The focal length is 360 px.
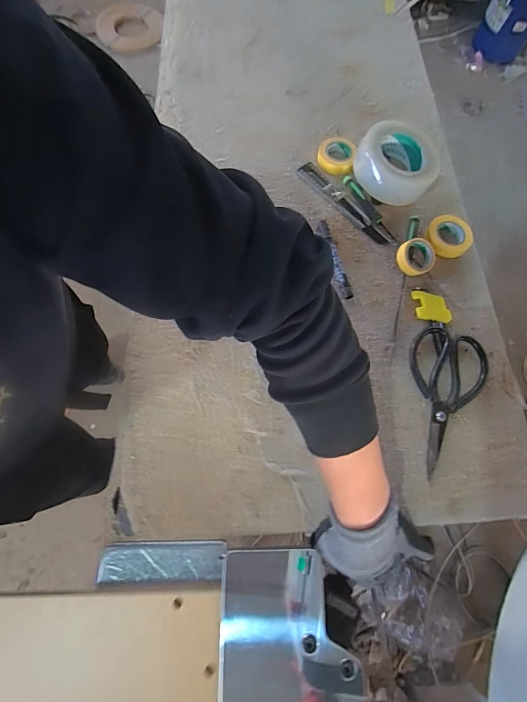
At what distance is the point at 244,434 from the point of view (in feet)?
1.445

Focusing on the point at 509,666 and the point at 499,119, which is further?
the point at 499,119

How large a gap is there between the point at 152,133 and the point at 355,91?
0.638 m

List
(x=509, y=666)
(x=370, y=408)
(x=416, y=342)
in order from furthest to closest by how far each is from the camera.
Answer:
(x=416, y=342) → (x=509, y=666) → (x=370, y=408)

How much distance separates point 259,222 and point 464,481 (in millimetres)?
388

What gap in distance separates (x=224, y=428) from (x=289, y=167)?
1.420 ft

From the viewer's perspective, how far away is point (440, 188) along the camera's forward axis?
23.01 inches

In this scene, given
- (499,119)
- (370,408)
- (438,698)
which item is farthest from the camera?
(499,119)

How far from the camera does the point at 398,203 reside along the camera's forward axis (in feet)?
1.840

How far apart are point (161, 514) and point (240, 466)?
0.332ft

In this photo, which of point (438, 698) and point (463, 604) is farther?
point (463, 604)

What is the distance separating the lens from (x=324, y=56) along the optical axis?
2.276 ft

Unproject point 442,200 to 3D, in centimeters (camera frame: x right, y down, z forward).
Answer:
(29.5, -24.7, 58.1)

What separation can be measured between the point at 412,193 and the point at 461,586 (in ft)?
3.954

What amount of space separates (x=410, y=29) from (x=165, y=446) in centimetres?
91.5

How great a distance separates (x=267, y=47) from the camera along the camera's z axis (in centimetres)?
65.2

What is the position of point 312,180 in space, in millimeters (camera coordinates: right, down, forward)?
(80, -275, 574)

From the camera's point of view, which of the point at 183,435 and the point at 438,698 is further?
the point at 438,698

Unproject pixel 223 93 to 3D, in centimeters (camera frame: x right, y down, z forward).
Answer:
(-7.3, -47.3, 64.9)

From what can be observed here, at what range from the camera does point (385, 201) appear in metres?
0.558

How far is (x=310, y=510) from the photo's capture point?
1.356 ft

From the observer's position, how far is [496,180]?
1.865m

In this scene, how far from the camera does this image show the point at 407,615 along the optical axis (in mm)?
1141
